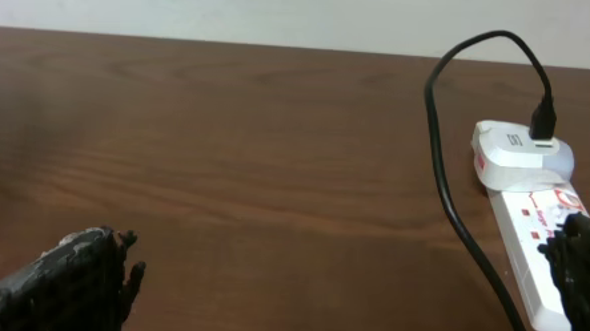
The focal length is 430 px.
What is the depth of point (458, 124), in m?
0.458
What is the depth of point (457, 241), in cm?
31.7
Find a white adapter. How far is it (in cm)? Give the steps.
Pixel: (524, 166)
Edges: (502, 238), (585, 208)
Size in pixels = √((585 - 502)² + (238 - 208)²) = 88 px
True size ≈ 6.3 cm
Distance = focal length · true size / size in pixels = 430 · 6.3 / 88 = 30.8 cm
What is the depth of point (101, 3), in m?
0.627
